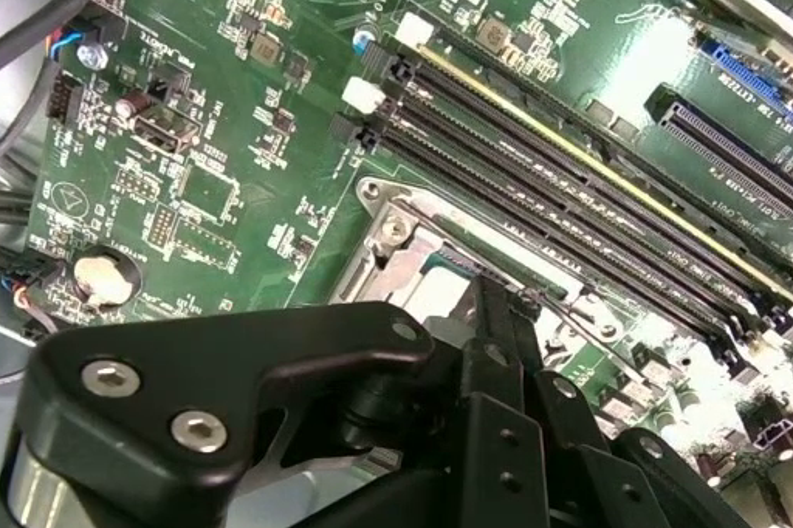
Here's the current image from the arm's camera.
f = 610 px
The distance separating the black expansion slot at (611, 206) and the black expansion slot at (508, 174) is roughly 0.033 metres.
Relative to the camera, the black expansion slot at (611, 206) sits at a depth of 0.185 metres.
